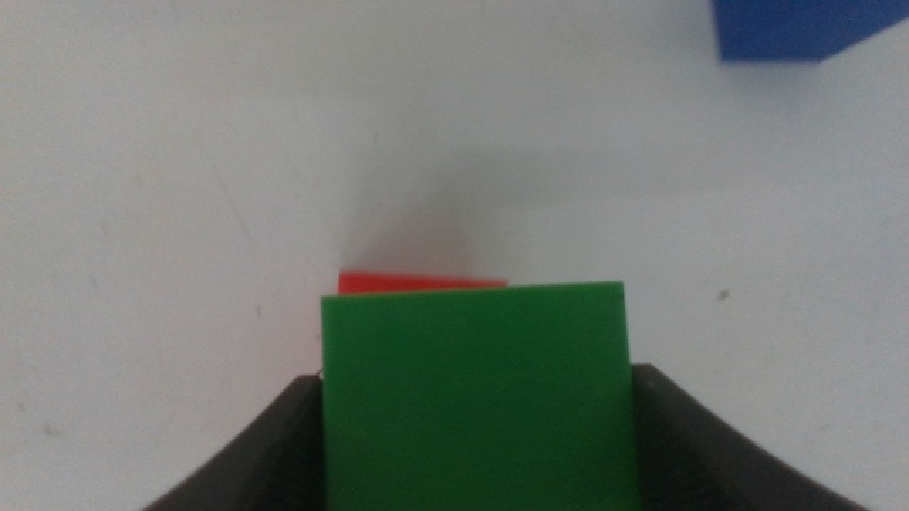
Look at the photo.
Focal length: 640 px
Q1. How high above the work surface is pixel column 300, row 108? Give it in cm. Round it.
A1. around 0 cm

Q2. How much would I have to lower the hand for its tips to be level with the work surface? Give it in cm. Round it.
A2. around 11 cm

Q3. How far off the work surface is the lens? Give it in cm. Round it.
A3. around 23 cm

